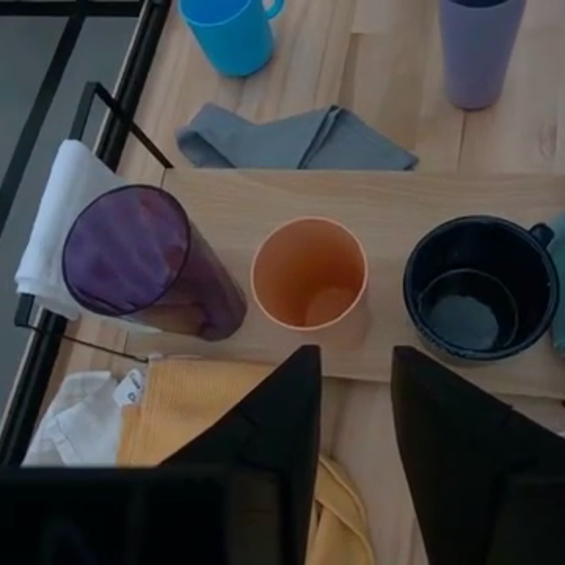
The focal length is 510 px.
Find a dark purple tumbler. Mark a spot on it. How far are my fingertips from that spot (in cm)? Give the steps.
Where the fingertips would meet: pixel (366, 377), depth ≈ 11.0 cm
Dark purple tumbler: pixel (146, 275), depth ≈ 38.4 cm
Ahead = object depth - fingertip depth = 38.4 - 11.0 = 27.4 cm
Right of the fingertips ≈ -14.0 cm
Down from the fingertips ≈ -2.9 cm
Total distance = √(ahead² + right² + down²) = √(27.4² + (-14.0)² + (-2.9)²) = 30.9 cm
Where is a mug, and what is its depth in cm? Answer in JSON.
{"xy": [229, 22], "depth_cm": 52.1}
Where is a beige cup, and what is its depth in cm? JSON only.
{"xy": [309, 261], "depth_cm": 39.8}
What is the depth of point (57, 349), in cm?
53.3
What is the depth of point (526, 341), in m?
0.32
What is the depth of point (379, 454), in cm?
44.6
